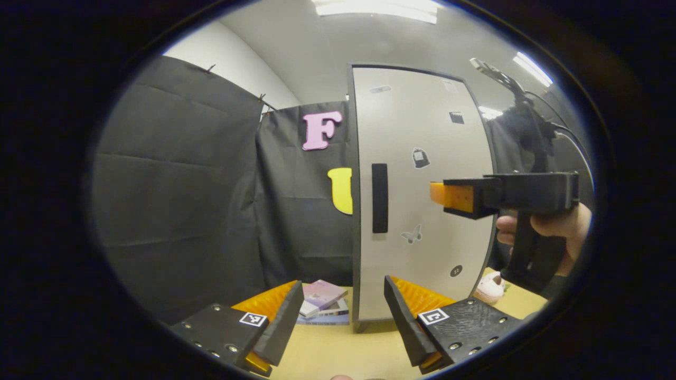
the tall pale-grey cabinet door located at (x=422, y=195) depth value - 0.332 m
nearest pick (the black vertical bar handle located at (x=379, y=198), point (x=241, y=153)) - The black vertical bar handle located at (x=379, y=198)
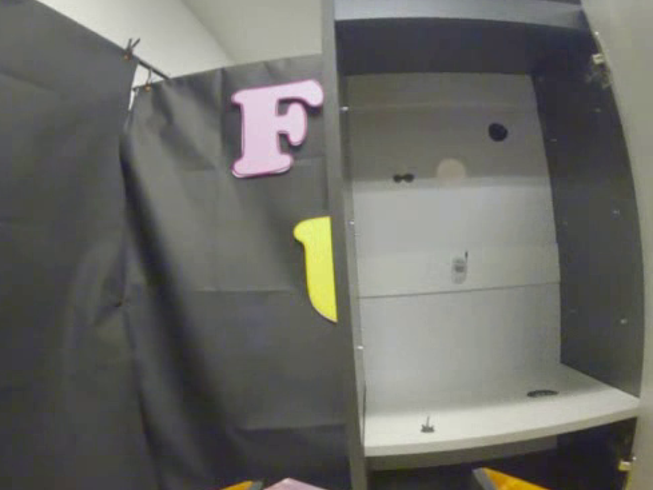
point (x=207, y=479) depth value - 1.022 m
nearest pick (point (x=233, y=291), the open cabinet located at (x=480, y=306)) - The open cabinet located at (x=480, y=306)
